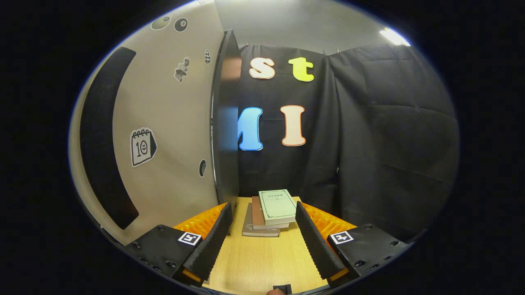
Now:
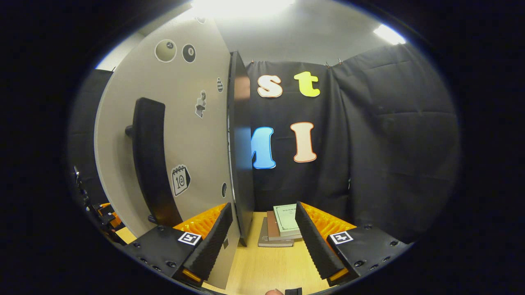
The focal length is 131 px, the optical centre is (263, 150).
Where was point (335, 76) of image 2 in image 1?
[331, 64]
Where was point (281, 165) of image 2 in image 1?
[268, 147]
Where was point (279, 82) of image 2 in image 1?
[272, 65]
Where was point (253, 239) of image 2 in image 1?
[237, 228]
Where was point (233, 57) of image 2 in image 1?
[226, 35]
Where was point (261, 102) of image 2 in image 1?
[251, 82]
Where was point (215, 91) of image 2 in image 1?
[202, 62]
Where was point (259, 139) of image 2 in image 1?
[247, 119]
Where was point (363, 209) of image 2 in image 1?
[351, 200]
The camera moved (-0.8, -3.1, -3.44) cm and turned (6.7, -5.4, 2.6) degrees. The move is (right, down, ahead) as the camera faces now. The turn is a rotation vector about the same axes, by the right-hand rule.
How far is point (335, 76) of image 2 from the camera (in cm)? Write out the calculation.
Same point in image 1: (331, 64)
Lens distortion: too large to triangulate
Depth ≈ 82.3 cm
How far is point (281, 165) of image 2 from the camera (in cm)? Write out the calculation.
Same point in image 1: (268, 147)
Lens distortion: small
Without the rotation = (268, 147) rotated by (-6.7, 5.4, -2.6) degrees = (281, 162)
Shift in y = 162 - 165 = -3 px, too small to triangulate
Depth ≈ 89.1 cm
